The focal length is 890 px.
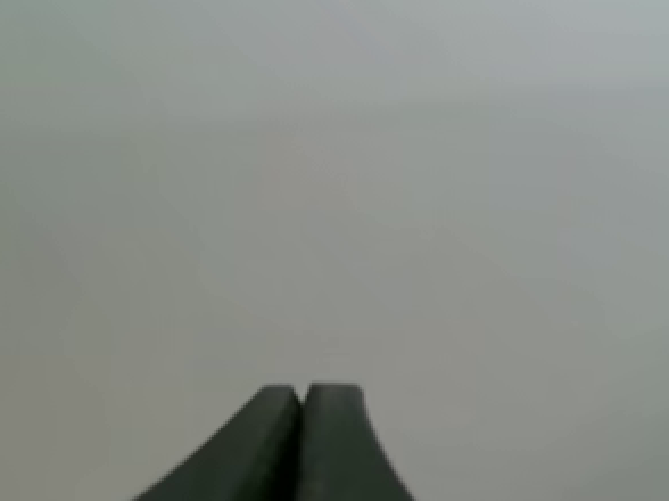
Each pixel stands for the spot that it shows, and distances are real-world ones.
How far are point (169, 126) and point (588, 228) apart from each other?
24.4 cm

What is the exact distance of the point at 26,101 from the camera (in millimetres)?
462

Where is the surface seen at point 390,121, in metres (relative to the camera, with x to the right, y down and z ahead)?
(0.031, -0.071, 0.481)

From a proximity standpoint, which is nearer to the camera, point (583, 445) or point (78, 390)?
point (78, 390)

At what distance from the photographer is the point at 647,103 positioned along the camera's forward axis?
49.3cm

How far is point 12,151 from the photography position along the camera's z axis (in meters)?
0.468

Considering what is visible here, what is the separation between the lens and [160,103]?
46.8 cm

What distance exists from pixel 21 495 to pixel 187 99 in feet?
0.793

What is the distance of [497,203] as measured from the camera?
49.9 cm

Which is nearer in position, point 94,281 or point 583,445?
point 94,281

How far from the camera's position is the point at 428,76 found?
476mm

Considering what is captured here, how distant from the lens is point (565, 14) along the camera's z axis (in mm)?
475

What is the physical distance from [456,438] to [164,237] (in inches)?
8.21

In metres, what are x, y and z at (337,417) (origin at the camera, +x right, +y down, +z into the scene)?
(0.001, 0.020, 0.107)

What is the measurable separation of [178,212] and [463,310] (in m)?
0.170

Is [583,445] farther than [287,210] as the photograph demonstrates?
Yes

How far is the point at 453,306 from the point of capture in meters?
0.512

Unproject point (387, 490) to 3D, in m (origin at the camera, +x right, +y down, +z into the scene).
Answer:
(0.005, 0.023, 0.087)

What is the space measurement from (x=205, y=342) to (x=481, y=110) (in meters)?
0.201

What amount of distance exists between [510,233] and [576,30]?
0.121m

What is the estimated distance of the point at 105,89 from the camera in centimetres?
46.3
